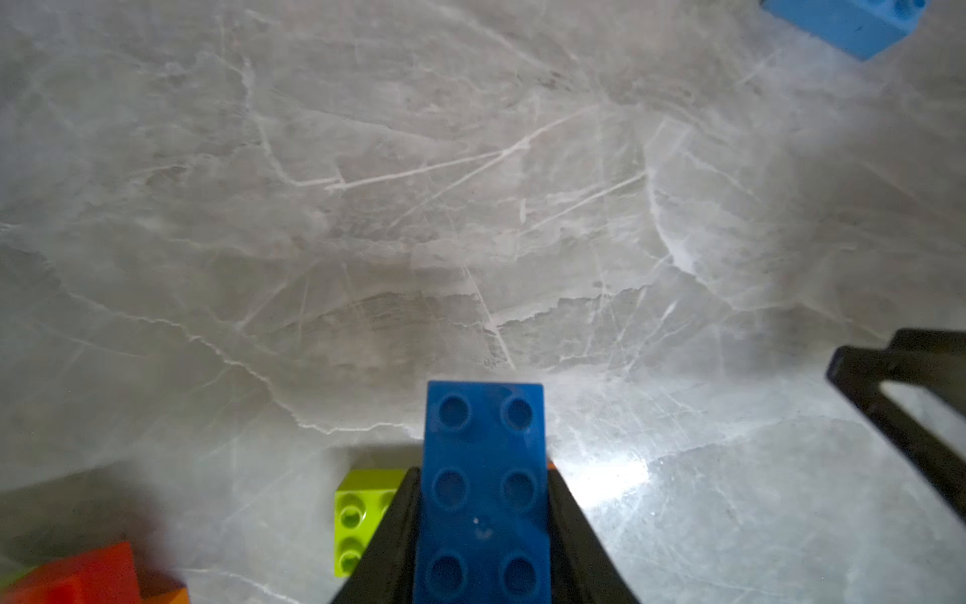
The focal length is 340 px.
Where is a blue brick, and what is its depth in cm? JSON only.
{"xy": [484, 539], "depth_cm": 7.8}
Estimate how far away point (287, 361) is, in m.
0.154
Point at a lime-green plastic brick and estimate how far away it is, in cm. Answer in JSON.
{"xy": [367, 489], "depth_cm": 13.8}
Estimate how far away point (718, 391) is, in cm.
16.7
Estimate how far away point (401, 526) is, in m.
0.073
